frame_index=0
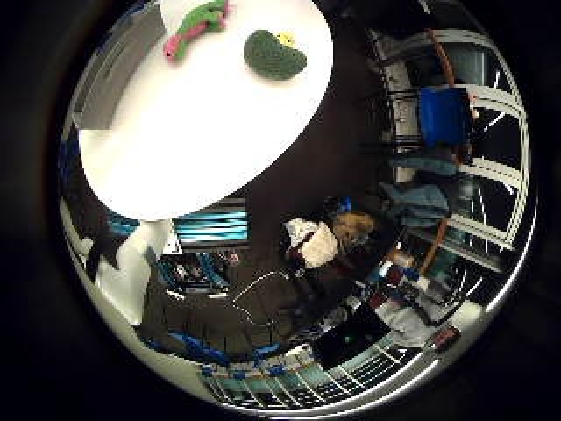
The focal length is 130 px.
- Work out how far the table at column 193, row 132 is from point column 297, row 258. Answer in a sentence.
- It comes to 1.181 metres.
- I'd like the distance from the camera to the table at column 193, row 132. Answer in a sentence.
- It's roughly 0.237 metres from the lens.
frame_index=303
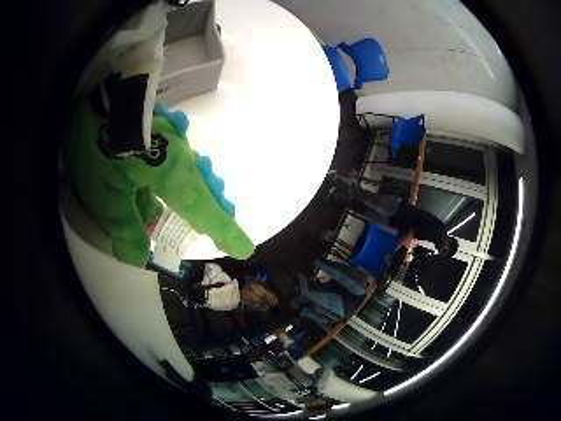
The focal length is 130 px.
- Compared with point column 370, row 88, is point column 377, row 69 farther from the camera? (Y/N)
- N
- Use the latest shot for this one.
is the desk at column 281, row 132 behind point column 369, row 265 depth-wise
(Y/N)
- N
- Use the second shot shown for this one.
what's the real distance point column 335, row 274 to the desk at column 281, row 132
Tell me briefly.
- Best guess: 1.366 metres.
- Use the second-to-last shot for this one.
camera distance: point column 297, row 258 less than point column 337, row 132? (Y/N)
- Y
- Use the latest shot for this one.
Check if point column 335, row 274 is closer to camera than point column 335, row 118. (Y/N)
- N
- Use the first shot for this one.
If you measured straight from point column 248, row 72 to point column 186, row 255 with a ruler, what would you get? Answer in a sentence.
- I'd say 0.737 metres.
